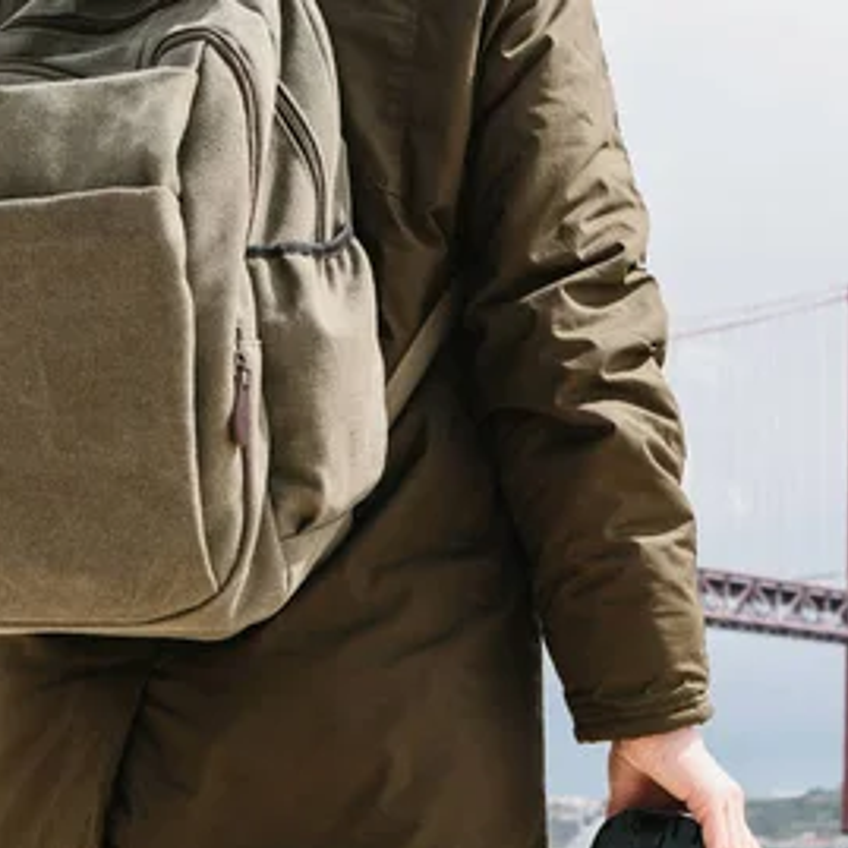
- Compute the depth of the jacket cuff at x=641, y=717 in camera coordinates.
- Around 1.89m.
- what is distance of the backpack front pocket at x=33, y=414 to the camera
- Maybe 1.73m.
